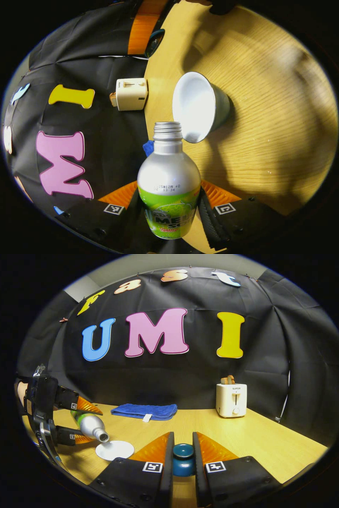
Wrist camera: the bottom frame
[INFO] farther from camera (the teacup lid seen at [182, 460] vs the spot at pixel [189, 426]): The spot at pixel [189, 426]
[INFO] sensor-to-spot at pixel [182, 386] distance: 66.8 centimetres
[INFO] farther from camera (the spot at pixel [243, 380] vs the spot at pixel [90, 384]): The spot at pixel [90, 384]
